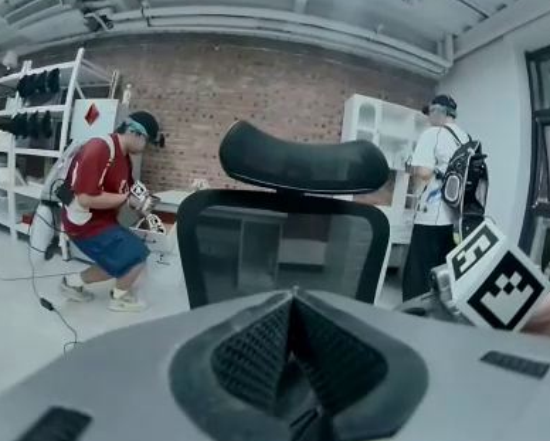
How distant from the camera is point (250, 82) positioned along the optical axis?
1915 mm

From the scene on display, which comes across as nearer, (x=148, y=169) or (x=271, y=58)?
(x=271, y=58)

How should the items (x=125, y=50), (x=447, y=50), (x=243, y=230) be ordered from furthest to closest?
1. (x=125, y=50)
2. (x=447, y=50)
3. (x=243, y=230)

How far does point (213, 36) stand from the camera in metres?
1.762

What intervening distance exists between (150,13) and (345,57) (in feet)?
6.889

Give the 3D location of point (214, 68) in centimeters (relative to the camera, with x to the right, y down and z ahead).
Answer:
(-66.0, -156.7, 186.3)

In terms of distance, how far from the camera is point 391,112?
1.757 metres

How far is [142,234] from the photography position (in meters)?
1.469

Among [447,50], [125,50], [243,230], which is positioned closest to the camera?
[243,230]

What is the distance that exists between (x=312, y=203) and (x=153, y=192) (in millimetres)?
2181

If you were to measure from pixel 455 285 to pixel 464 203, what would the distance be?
132.1 centimetres

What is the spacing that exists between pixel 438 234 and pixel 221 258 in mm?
1357

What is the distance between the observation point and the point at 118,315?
49.48 inches

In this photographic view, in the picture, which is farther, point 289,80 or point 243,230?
point 289,80

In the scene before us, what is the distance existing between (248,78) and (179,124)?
872 millimetres

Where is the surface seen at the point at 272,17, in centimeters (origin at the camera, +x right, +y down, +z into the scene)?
(-4.7, -179.9, 140.4)

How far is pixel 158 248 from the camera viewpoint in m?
1.551

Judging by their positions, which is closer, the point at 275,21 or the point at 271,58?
the point at 275,21

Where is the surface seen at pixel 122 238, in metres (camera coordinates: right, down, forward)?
(-0.924, 0.135, 1.171)

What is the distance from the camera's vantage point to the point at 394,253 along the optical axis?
2083mm

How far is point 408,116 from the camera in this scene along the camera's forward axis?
1.767 m

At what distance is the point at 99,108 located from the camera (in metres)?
1.375

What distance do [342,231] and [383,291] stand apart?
1.858 metres
